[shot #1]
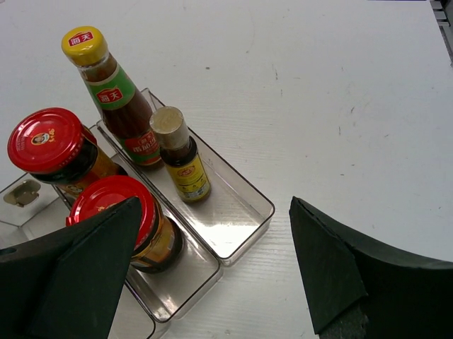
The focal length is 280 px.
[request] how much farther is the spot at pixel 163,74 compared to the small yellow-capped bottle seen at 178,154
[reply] Just about 7.8 inches.
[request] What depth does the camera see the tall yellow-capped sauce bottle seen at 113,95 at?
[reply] The tall yellow-capped sauce bottle seen at 113,95 sits about 9.9 inches away.
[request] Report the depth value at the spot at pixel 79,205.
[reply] Looks like 8.4 inches.
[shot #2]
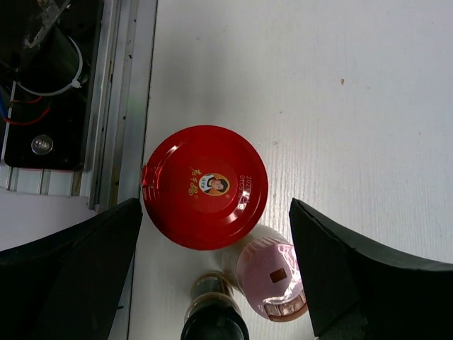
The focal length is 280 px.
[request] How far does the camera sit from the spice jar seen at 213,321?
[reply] It's about 6.4 inches away.
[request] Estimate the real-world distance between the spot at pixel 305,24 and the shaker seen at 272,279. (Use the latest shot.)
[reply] 11.0 inches
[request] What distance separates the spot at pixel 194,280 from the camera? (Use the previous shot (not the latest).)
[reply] It's roughly 12.4 inches from the lens.
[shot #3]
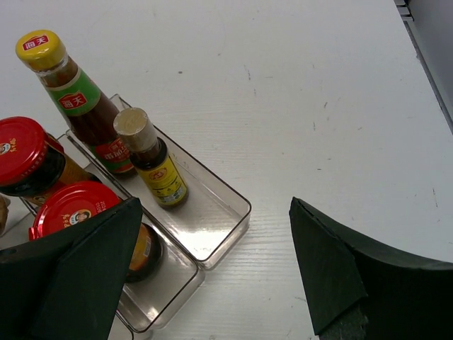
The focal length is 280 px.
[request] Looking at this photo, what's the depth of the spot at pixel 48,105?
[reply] Roughly 16.9 inches.
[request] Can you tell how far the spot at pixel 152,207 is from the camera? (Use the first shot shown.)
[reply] Roughly 8.4 inches from the viewpoint.
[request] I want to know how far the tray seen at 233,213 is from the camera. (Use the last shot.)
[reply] 13.5 inches, roughly.
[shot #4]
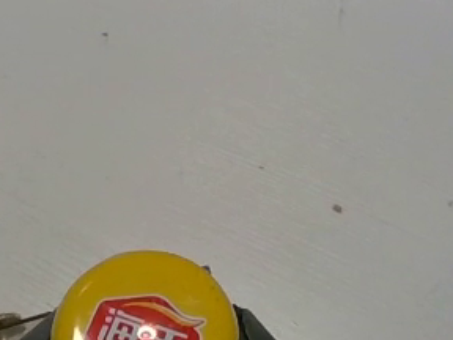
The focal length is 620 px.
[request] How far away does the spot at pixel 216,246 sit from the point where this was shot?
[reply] I'd estimate 14.9 inches.
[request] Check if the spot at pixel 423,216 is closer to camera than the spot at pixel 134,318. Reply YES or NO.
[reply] NO.
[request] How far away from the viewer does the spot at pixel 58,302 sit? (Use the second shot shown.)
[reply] About 3.0 inches from the camera.
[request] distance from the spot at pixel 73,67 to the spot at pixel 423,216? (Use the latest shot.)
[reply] Close to 10.2 inches.
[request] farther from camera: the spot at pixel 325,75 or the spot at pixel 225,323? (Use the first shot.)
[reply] The spot at pixel 325,75, I'd say.
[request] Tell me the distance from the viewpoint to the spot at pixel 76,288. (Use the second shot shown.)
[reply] I'd say 3.3 inches.
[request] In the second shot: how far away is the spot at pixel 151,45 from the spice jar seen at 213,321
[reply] About 10.9 inches, straight-line.
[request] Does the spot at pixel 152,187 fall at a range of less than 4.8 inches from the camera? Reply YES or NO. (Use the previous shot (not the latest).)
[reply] NO.
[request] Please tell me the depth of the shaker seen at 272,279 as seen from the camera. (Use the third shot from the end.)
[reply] About 6.5 inches from the camera.
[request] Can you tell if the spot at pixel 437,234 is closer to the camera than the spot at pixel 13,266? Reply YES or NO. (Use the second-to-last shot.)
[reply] NO.
